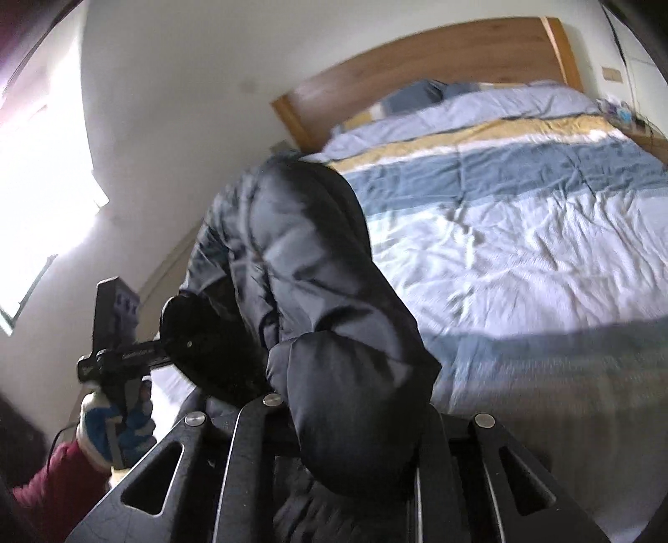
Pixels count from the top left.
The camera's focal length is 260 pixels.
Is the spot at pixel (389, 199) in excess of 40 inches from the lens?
no
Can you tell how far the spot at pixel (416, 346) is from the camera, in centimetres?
Its depth is about 9.1 centimetres.
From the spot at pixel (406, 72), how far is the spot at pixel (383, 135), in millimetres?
It comes to 468 millimetres.
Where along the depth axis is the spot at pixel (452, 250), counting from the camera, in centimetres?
Approximately 40.3 centimetres.
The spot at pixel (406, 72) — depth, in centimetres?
The depth is 97.8 centimetres.
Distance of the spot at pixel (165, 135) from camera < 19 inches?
no
